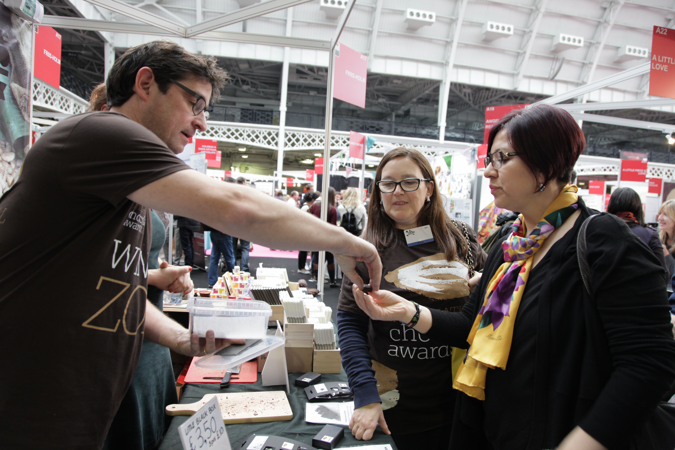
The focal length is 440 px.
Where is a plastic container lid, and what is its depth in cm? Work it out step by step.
Pixel: (241, 356)
Edge pixels: (197, 366), (285, 339)
Apparent size = sqrt((285 - 197)^2 + (366 - 339)^2) = 92 px
Real size: about 16.6 cm
Distance from the camera = focal length * real size / apparent size = 440 * 16.6 / 92 = 79.4 cm
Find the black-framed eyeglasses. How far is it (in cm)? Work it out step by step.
Pixel: (403, 183)
Edge pixels: (377, 187), (430, 180)
Apparent size = sqrt((430 - 377)^2 + (187 - 180)^2) = 53 px
Real size: about 14.9 cm
Distance from the camera = focal length * real size / apparent size = 440 * 14.9 / 53 = 123.7 cm
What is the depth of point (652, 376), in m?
0.705
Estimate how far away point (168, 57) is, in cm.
78.4
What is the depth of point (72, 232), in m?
0.656
